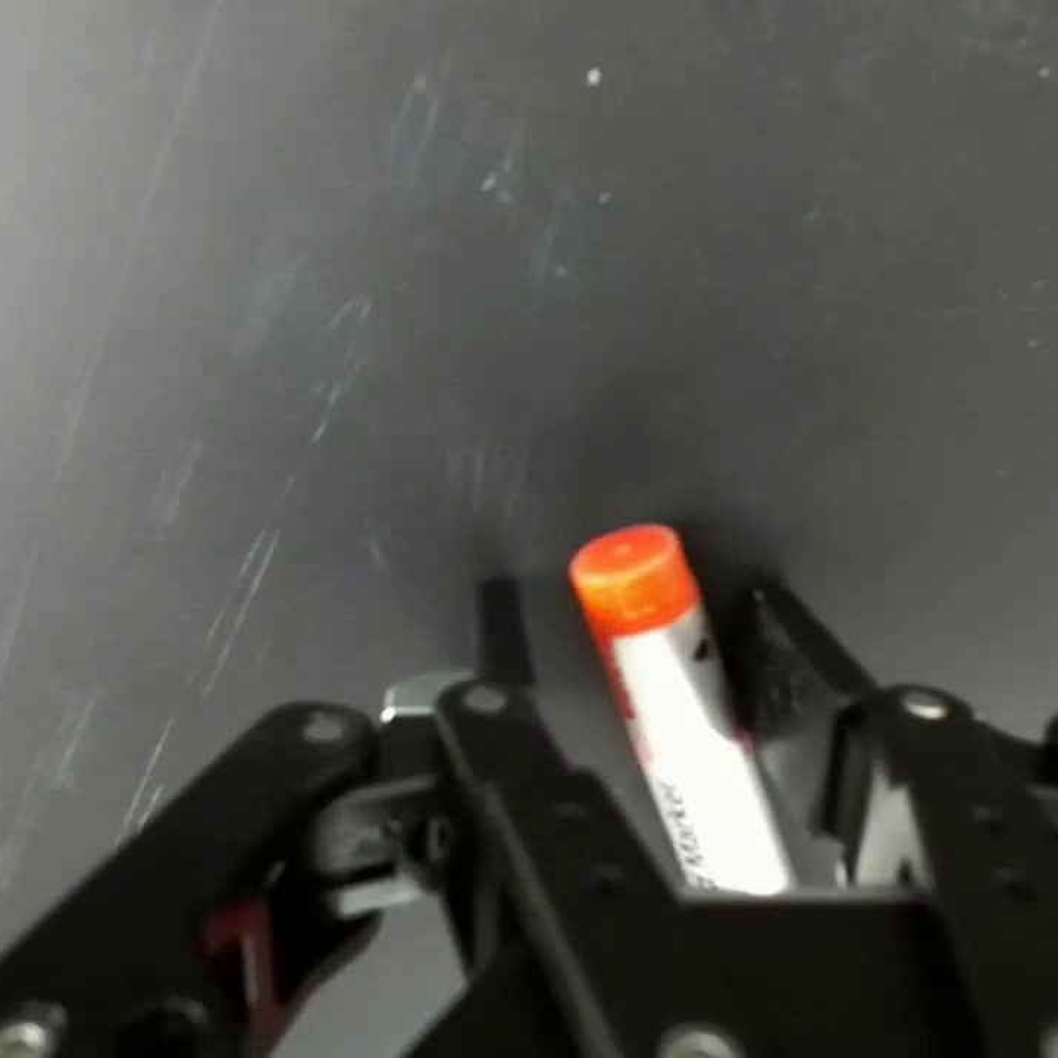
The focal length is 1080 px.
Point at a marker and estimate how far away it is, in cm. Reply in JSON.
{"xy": [678, 722], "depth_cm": 16.1}
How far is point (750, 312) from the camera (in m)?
0.152
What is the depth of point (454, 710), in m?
0.125
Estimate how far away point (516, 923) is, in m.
0.093
